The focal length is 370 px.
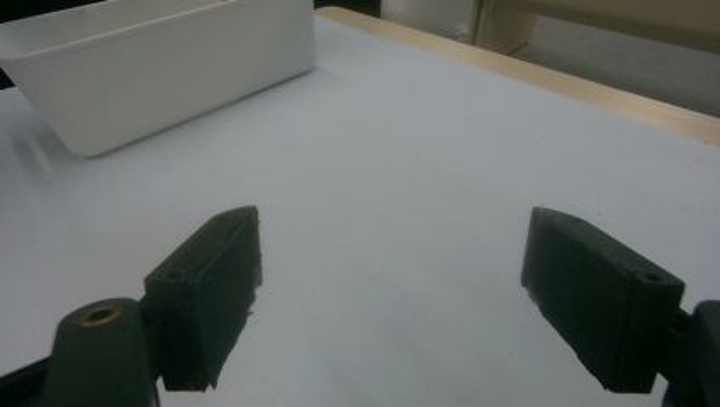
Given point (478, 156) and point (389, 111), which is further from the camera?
point (389, 111)

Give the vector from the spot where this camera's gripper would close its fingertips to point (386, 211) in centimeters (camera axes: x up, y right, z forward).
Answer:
(0.1, 1.1, 15.5)

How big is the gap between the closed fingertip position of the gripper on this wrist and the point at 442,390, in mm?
112

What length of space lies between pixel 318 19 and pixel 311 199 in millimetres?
388

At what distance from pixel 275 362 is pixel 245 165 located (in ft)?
0.569

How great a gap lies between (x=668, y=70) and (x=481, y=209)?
213.6cm

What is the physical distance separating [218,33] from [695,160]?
41.5 cm

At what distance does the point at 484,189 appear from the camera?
0.914ft

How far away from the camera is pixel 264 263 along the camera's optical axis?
238 millimetres

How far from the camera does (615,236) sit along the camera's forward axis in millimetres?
240

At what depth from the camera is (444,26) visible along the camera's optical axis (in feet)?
6.604

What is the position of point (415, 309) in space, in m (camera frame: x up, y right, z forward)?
(-0.060, 0.032, 0.210)

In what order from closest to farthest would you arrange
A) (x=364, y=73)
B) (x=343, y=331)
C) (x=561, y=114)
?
(x=343, y=331) < (x=561, y=114) < (x=364, y=73)

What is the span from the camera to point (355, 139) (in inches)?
13.02

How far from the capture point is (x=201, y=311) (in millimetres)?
64

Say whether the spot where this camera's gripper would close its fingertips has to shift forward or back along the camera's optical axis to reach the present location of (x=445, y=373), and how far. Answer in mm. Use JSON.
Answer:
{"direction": "forward", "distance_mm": 72}

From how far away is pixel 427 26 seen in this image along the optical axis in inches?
82.11

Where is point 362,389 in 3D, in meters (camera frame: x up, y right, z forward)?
(-0.091, 0.002, 0.181)

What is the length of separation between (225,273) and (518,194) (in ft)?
0.812

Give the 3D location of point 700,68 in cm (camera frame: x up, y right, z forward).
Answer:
(64.4, 162.6, 175.1)

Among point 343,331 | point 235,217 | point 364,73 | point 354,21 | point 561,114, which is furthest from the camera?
point 354,21

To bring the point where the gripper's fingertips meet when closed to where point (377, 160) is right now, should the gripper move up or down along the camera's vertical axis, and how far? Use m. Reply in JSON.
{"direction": "up", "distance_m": 0.043}

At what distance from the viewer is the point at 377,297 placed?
217mm

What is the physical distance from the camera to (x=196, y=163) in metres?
0.316

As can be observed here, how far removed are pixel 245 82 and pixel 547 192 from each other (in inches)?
11.85

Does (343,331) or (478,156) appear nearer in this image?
(343,331)
